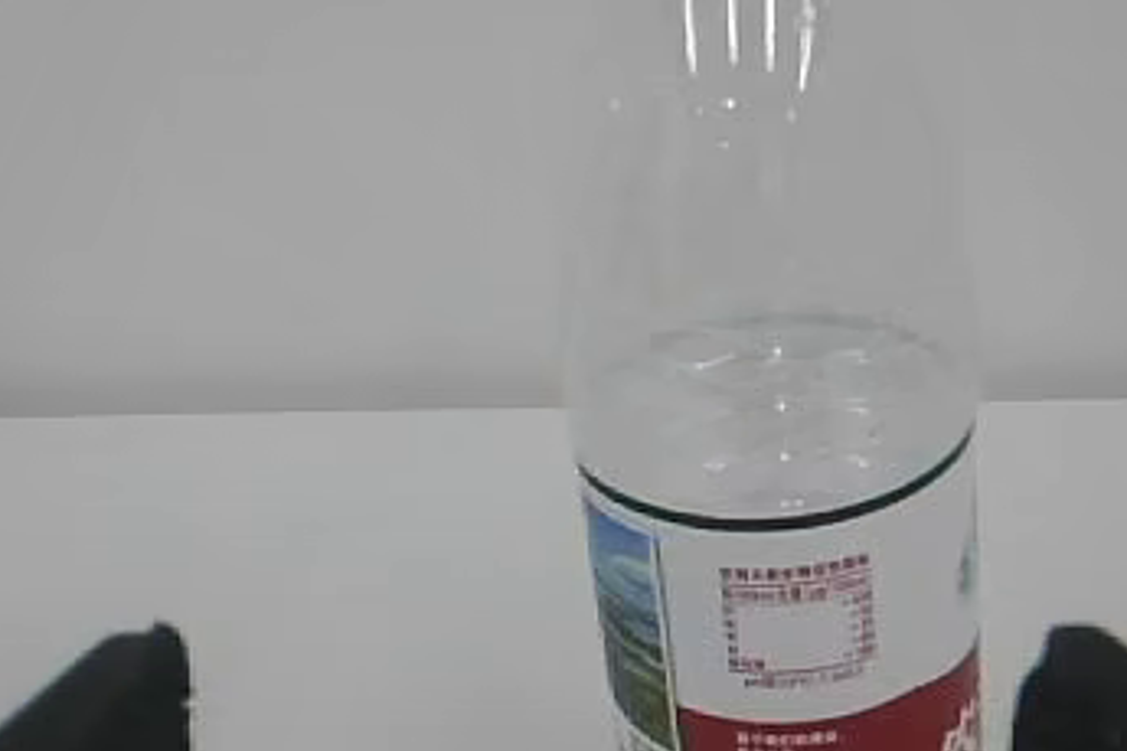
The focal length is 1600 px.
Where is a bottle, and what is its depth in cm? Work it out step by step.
Pixel: (769, 370)
Edge pixels: (573, 439), (973, 405)
Apparent size = √((973 - 573)² + (439 - 405)²) = 401 px
True size ≈ 5.7 cm
Distance from the camera = focal length × true size / apparent size = 1600 × 5.7 / 401 = 22.7 cm
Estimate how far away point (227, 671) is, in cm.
39.7
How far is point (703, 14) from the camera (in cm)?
20.3
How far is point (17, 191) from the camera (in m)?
0.507
